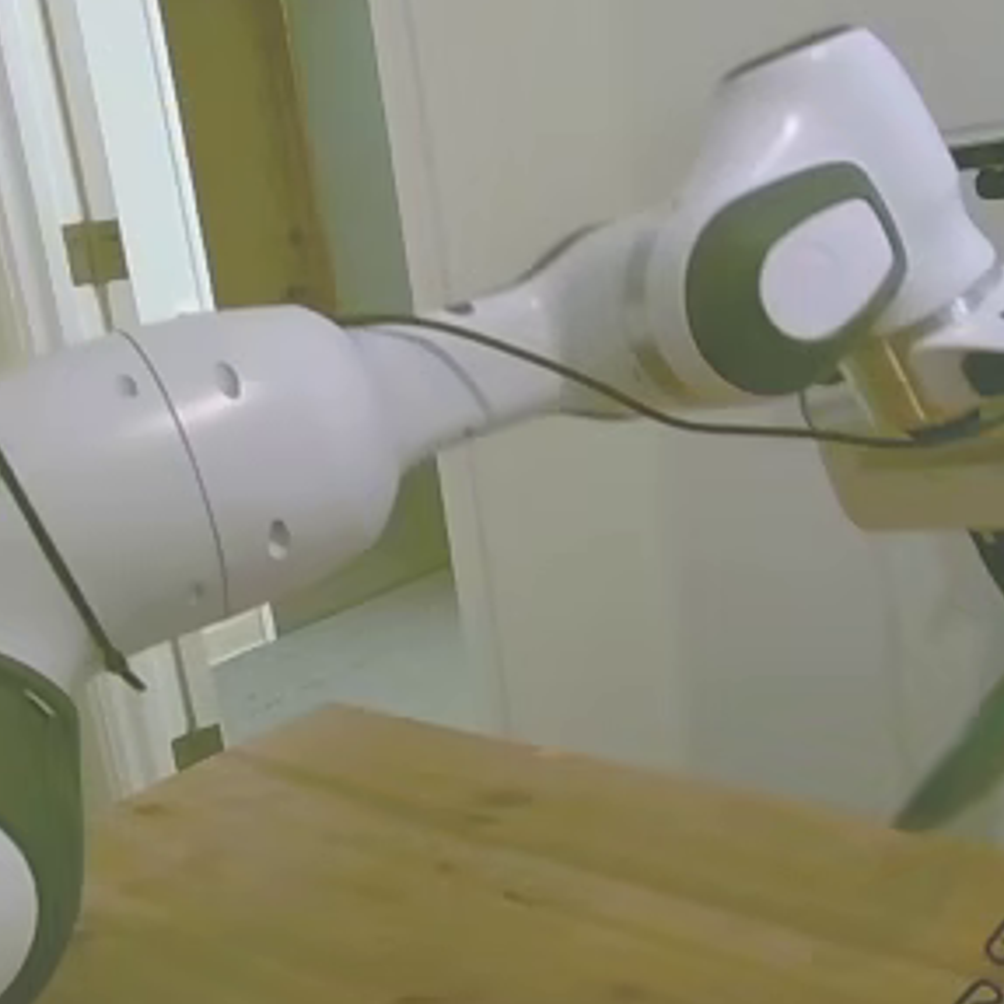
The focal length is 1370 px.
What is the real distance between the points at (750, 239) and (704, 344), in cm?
4.5
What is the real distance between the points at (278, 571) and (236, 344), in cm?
7.9
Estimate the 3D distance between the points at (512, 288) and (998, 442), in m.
0.239
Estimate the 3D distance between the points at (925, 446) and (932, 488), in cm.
2.4
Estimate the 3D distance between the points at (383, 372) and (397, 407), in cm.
1.6
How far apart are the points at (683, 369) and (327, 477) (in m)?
0.181
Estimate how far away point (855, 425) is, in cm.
70.5
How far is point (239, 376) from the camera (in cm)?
45.6
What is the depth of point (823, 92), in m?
0.574
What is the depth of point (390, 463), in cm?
50.8
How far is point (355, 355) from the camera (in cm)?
50.2
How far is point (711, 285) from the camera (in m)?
0.547
